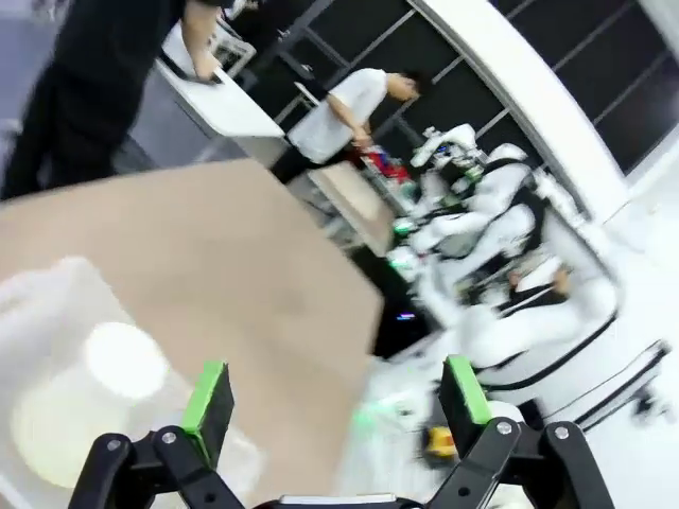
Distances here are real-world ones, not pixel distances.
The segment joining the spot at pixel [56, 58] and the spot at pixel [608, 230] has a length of 519 cm.
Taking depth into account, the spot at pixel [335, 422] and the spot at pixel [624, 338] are 321 cm apart.
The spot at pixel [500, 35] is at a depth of 384 cm.
